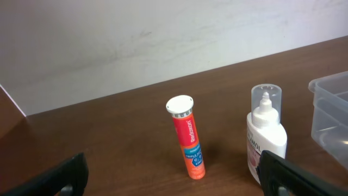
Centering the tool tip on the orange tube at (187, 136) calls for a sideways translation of 1.8cm to the right.
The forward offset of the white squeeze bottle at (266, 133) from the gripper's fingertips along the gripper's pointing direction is 9.1cm.
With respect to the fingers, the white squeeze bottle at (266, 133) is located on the right.
